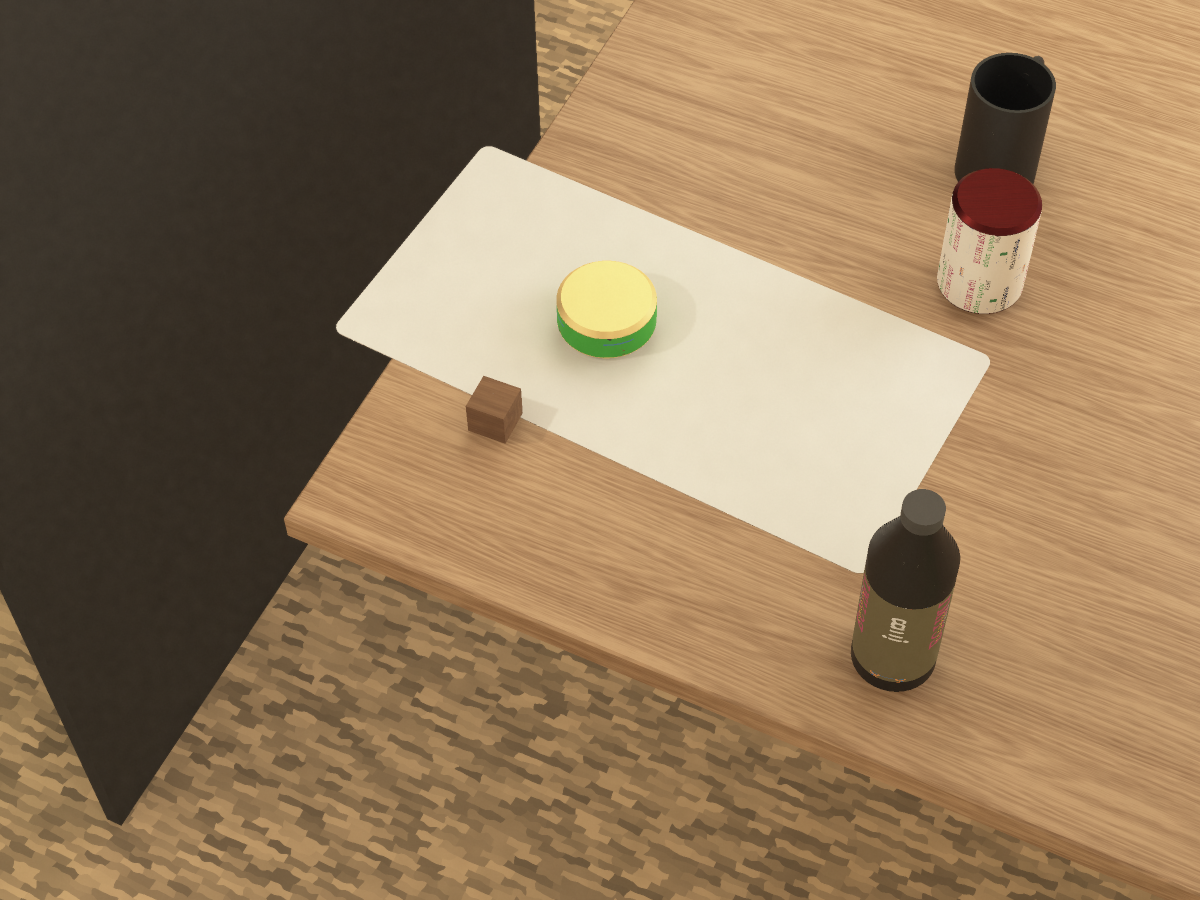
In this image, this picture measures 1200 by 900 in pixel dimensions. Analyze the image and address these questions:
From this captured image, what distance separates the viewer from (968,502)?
5.529 feet

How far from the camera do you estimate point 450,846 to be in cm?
246.8

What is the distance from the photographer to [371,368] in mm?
2701

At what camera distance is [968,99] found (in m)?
1.81

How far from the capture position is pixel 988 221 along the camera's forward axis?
171.2 cm

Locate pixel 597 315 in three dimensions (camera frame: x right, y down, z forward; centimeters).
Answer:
(-0.2, -11.3, 175.4)

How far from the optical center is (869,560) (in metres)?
1.49

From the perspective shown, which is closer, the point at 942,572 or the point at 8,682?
the point at 942,572

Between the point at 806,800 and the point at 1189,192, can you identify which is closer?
the point at 1189,192

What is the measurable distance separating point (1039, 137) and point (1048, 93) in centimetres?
3.8

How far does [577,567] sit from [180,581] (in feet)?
2.88

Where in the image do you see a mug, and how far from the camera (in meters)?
(1005, 128), 1.795 meters

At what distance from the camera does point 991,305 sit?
178.3 centimetres

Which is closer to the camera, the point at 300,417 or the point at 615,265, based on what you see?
the point at 615,265

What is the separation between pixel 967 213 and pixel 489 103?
1.16m

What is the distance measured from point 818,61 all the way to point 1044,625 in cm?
63.0

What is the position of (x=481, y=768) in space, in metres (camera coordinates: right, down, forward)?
(-0.143, 0.384, 2.527)

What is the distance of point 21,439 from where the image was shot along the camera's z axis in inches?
77.33
